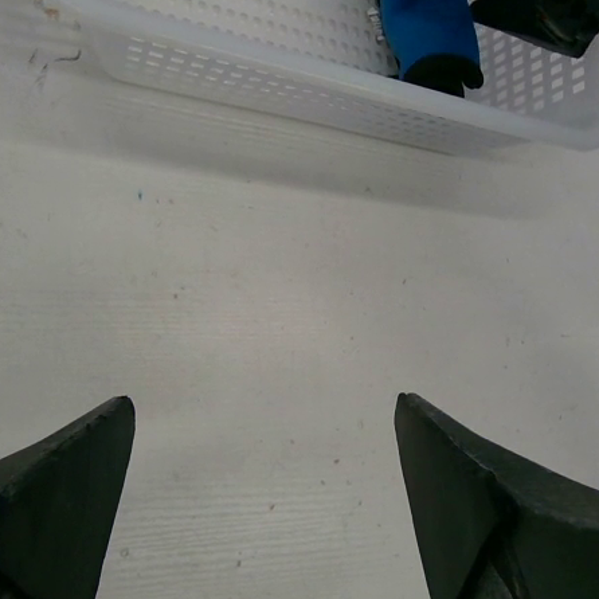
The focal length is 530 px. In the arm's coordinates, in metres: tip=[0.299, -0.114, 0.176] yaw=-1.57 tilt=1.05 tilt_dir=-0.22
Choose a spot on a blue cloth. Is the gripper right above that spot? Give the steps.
Blue cloth: at (427, 22)
Going straight down, the gripper lands at: (173, 401)
Gap right in the picture ~ 0.147 m
Gap up in the picture ~ 0.250 m
Picture right, in the arm's axes = (cos(yaw), sin(yaw)) = (cos(-1.57), sin(-1.57)) = (0.001, -1.000)
Picture up, in the arm's axes = (-sin(yaw), cos(yaw)) = (1.000, 0.001)
Move = gap right * picture right + gap up * picture up = 0.147 * (0.001, -1.000) + 0.250 * (1.000, 0.001) = (0.250, -0.147) m
New position = tip + move = (0.299, -0.114) + (0.250, -0.147) = (0.549, -0.261) m
Length of the move = sqrt(0.250**2 + (-0.147)**2) = 0.290 m
Lined up (within 0.02 m)? 0.290 >= 0.02, so no
